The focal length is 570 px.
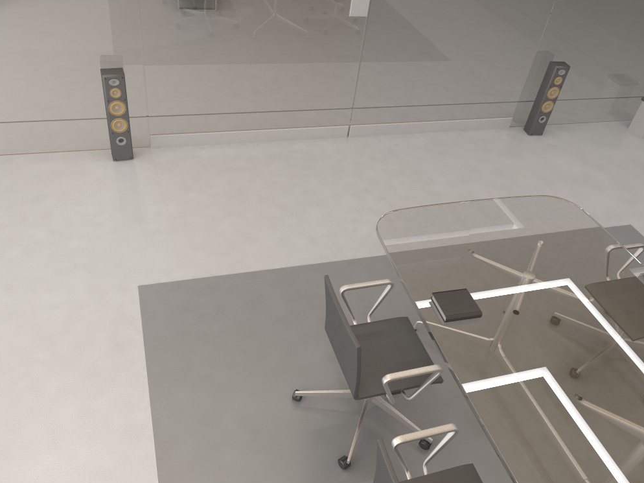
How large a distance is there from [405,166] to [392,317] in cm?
178

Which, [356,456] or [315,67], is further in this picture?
[315,67]

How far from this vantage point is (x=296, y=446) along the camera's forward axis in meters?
2.80

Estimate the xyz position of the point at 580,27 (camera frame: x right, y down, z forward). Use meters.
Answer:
(2.33, -1.92, 5.19)

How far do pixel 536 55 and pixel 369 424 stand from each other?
3885 millimetres

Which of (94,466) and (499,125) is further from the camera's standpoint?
(499,125)

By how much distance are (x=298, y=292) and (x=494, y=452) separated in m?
1.44

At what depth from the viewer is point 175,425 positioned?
2802 millimetres

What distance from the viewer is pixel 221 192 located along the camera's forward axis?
4.31m

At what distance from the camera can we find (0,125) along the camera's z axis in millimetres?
4185

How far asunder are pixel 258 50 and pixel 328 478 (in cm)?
313

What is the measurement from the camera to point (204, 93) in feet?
14.7

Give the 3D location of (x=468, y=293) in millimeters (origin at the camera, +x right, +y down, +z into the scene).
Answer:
(681, 241, 2672)

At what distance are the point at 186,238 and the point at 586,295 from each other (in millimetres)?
2460

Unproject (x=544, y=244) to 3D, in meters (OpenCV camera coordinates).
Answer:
(1.19, 0.02, 3.08)

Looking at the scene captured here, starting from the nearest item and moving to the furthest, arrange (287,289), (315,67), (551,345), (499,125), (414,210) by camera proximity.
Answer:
(551,345), (414,210), (287,289), (315,67), (499,125)

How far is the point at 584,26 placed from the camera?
17.0 ft

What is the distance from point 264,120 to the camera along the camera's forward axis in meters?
4.81

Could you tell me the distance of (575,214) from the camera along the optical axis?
334cm

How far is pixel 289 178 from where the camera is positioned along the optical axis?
4559mm

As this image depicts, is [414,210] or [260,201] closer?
[414,210]

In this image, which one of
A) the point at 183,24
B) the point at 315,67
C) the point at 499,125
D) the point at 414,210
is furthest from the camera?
the point at 499,125

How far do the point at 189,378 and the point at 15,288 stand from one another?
4.04 ft
